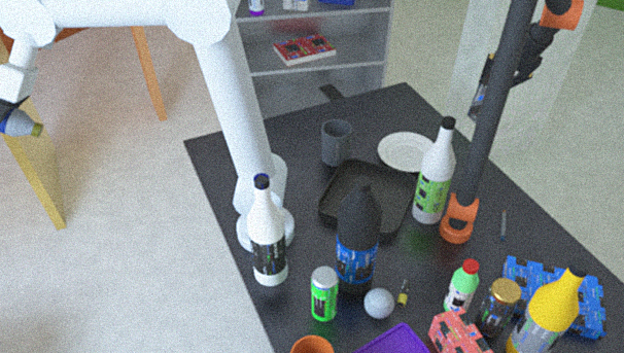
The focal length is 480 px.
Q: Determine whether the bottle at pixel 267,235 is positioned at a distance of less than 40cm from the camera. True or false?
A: false
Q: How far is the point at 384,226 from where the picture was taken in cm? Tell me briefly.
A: About 121.2cm.
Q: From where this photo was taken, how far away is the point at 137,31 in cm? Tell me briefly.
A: 226.5cm.
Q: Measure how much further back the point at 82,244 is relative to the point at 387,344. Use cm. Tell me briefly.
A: 103.0cm behind.
